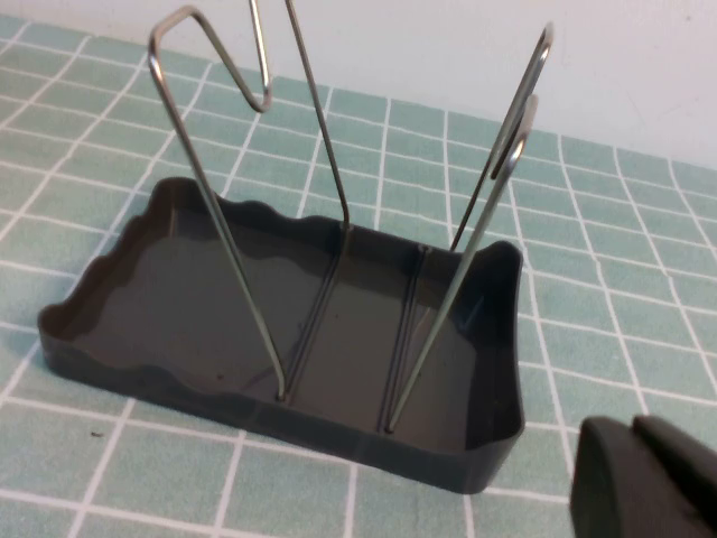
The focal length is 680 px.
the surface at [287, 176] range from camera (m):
0.531
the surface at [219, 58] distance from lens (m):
0.652
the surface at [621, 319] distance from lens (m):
0.480
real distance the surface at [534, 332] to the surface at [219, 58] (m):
0.405
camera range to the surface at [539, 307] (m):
0.472
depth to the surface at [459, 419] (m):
0.372
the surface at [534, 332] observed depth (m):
0.449
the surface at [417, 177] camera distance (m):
0.568
